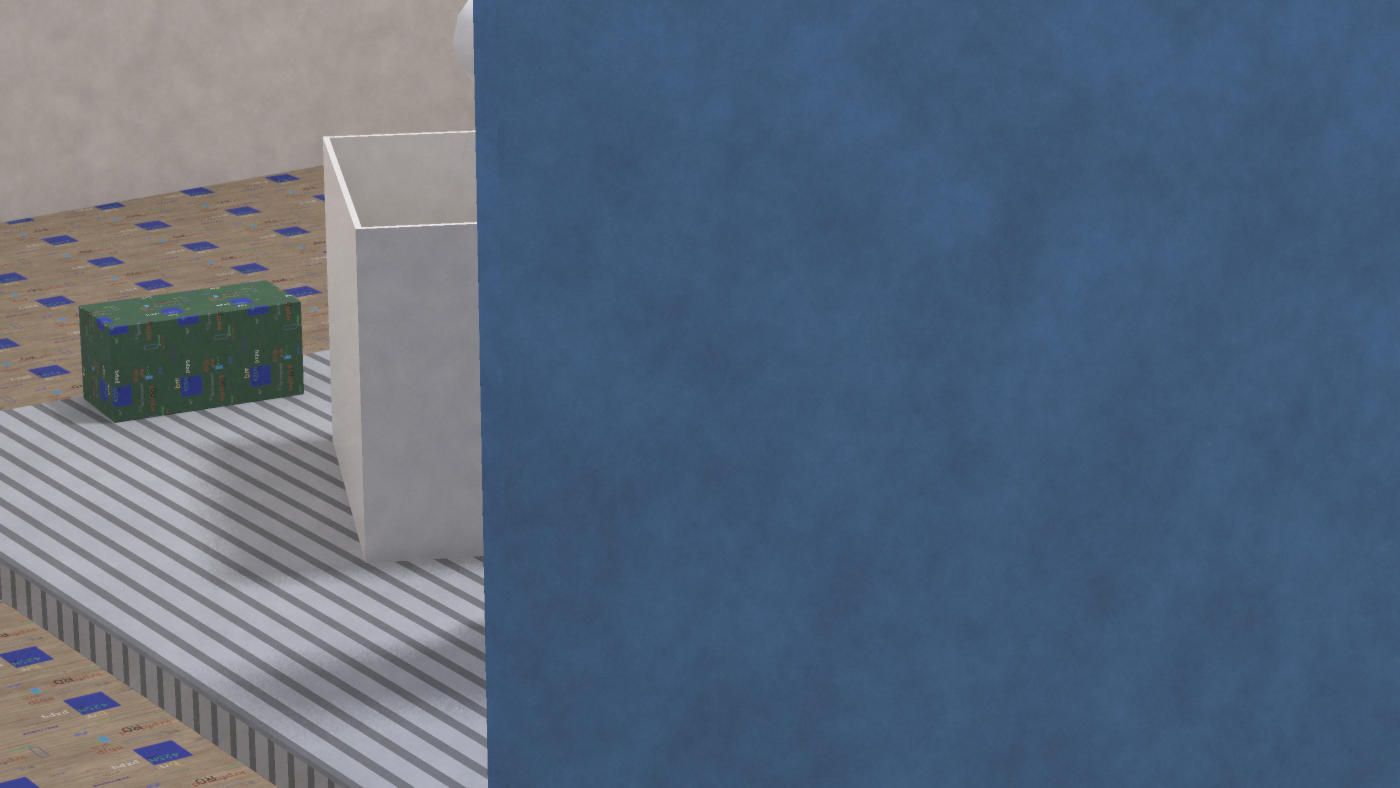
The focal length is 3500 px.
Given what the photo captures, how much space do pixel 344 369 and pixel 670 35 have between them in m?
0.707

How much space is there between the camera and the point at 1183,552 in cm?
196.7

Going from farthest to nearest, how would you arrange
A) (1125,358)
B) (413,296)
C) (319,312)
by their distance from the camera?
(319,312), (413,296), (1125,358)

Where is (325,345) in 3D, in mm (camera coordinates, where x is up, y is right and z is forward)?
(74, -568, 5311)

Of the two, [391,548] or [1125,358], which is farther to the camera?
[391,548]

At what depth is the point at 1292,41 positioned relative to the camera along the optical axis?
192.0cm

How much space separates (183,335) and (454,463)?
1.244ft

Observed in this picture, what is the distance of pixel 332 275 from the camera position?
239.4 centimetres

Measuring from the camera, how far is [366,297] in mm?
2185

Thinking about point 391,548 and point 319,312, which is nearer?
point 391,548

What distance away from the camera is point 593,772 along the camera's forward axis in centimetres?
175.8

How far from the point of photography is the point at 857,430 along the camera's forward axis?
180.5 cm

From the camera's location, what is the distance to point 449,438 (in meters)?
2.222

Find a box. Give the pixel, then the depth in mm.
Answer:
(191, 350), 2533 mm

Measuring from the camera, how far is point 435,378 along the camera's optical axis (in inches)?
86.96

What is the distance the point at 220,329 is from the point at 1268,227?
2.928 feet

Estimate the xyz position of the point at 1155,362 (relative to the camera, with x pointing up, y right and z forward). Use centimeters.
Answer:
(1.7, 25.0, 191.8)

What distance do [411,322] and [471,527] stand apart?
0.143 meters
